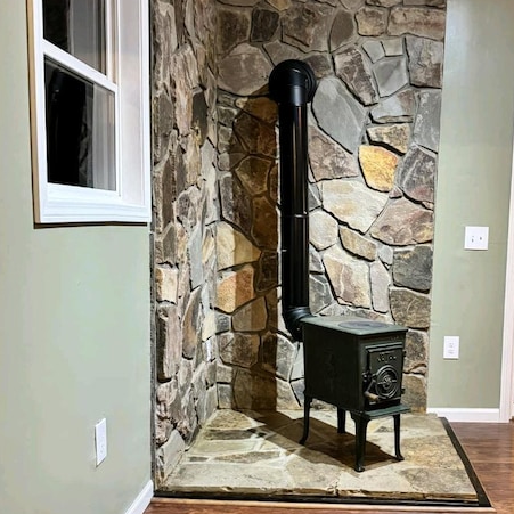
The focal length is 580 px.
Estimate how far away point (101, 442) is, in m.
1.801
